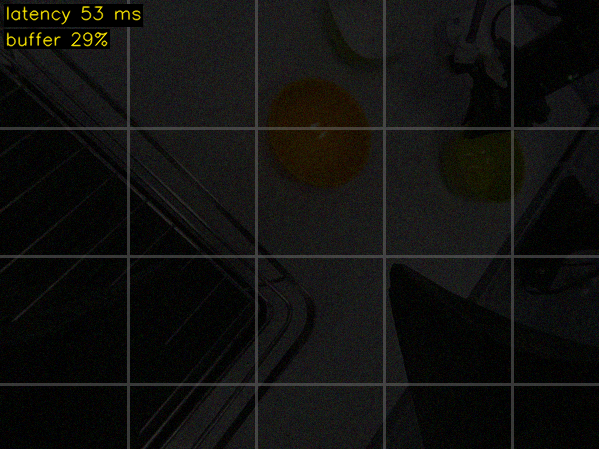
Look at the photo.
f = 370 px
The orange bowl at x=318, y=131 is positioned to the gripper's right.
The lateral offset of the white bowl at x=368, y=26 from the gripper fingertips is 0.091 m right.
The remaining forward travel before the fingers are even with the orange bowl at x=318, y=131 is 0.255 m.
